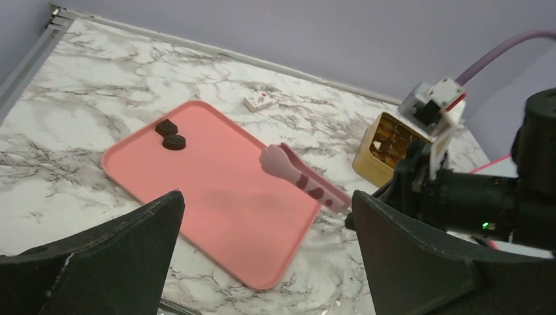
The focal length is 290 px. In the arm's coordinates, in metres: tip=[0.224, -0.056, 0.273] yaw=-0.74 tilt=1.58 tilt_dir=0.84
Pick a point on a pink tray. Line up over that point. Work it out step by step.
Pink tray: pixel (250, 214)
Spot straight below the gripper: (196, 311)
Gap right in the image ≈ 0.057 m
Gap up in the image ≈ 0.140 m
Image right, in the arm's axes = (cos(yaw), sin(yaw)) = (cos(-0.74), sin(-0.74)) = (0.738, -0.674)
Image up, in the arm's axes = (-sin(yaw), cos(yaw)) = (0.674, 0.738)
Move = gap right × image right + gap up × image up = 0.057 × (0.738, -0.674) + 0.140 × (0.674, 0.738) = (0.136, 0.065) m
Target = tip + move = (0.224, -0.056) + (0.136, 0.065) = (0.360, 0.009) m
Length of the move = √(0.136² + 0.065²) = 0.151 m
Lined up to begin with (within 0.02 m)? 0.151 ≥ 0.02, so no
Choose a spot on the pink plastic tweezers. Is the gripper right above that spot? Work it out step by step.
Pink plastic tweezers: pixel (282, 165)
Spot straight below the gripper: (196, 311)
Gap right in the image ≈ 0.058 m
Gap up in the image ≈ 0.135 m
Image right, in the arm's axes = (cos(yaw), sin(yaw)) = (cos(-0.74), sin(-0.74)) = (0.738, -0.674)
Image up, in the arm's axes = (-sin(yaw), cos(yaw)) = (0.674, 0.738)
Move = gap right × image right + gap up × image up = 0.058 × (0.738, -0.674) + 0.135 × (0.674, 0.738) = (0.134, 0.061) m
Target = tip + move = (0.224, -0.056) + (0.134, 0.061) = (0.358, 0.005) m
Length of the move = √(0.134² + 0.061²) = 0.147 m
Lined up (within 0.02 m)? 0.147 ≥ 0.02, so no
